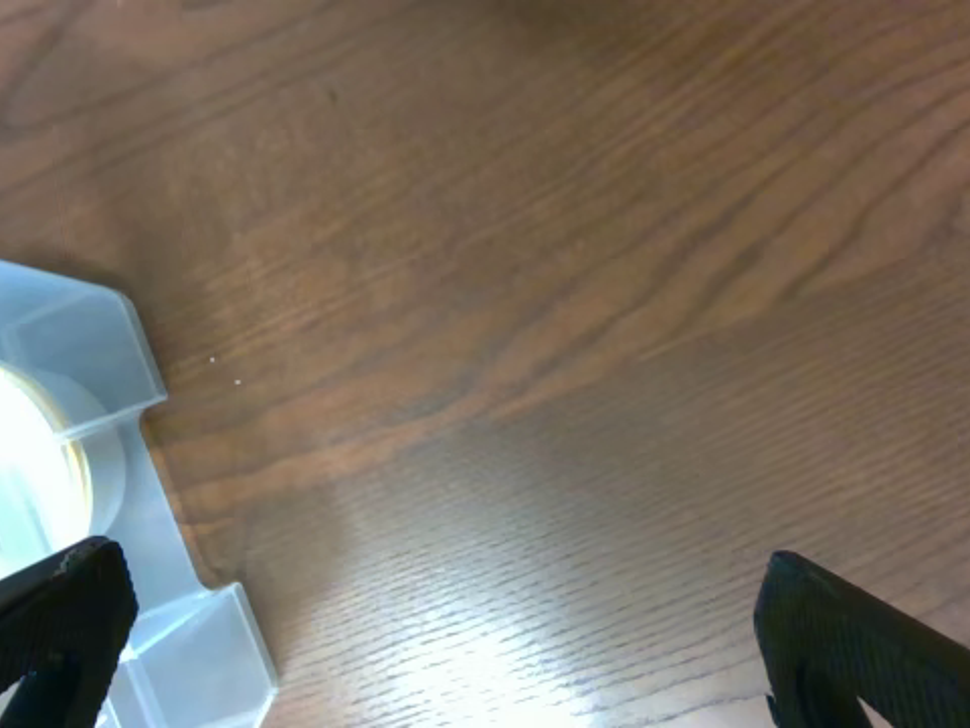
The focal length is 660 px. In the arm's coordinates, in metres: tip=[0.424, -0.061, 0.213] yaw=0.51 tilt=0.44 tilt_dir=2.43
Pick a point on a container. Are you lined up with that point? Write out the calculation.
Container: pixel (61, 344)
Where the gripper would land: (508, 426)
Error right in the image ≈ -0.214 m
Error up in the image ≈ 0.037 m
Image right, in the arm's axes = (cos(yaw), sin(yaw)) = (cos(0.51), sin(0.51)) = (0.873, 0.488)
Image up, in the arm's axes = (-sin(yaw), cos(yaw)) = (-0.488, 0.873)
Move = error right × image right + error up × image up = -0.214 × (0.873, 0.488) + 0.037 × (-0.488, 0.873) = (-0.205, -0.072) m
New position = tip + move = (0.424, -0.061) + (-0.205, -0.072) = (0.219, -0.133) m
Distance to move = √((-0.205)² + (-0.072)²) = 0.217 m
Lined up (within 0.02 m)? 0.217 ≥ 0.02, so no
